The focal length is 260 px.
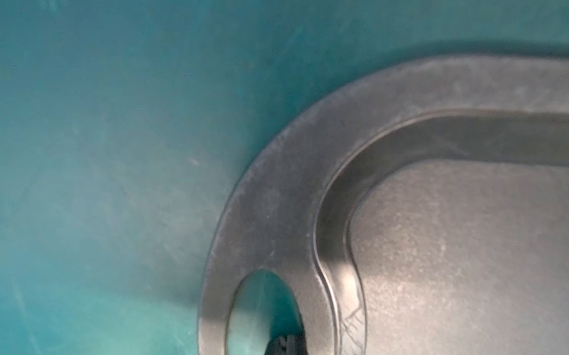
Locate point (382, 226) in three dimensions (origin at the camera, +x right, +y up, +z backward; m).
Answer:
(0.028, -0.013, -0.073)

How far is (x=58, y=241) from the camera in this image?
0.079 meters

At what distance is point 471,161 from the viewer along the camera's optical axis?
6.5 cm

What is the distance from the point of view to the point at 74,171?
69mm

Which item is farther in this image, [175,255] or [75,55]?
[175,255]

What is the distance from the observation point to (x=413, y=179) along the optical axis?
67 millimetres

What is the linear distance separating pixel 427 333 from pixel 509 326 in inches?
1.06

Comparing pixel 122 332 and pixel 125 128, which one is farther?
pixel 122 332

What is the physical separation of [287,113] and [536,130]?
6.0 centimetres

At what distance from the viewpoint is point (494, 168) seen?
6.5 cm

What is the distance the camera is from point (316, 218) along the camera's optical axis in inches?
2.82

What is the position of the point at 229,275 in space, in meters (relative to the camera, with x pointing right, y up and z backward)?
(-0.017, -0.028, -0.080)

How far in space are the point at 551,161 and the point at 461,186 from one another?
0.021 metres

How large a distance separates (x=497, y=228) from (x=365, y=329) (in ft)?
0.166

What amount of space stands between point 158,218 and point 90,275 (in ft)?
0.114

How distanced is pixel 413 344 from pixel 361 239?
47mm

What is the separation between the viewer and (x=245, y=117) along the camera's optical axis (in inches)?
2.39

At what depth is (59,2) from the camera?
0.053 meters

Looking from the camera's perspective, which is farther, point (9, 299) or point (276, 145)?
point (9, 299)

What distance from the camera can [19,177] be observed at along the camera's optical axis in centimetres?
7.0

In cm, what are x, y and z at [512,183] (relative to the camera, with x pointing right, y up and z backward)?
(6.0, -0.1, -6.6)
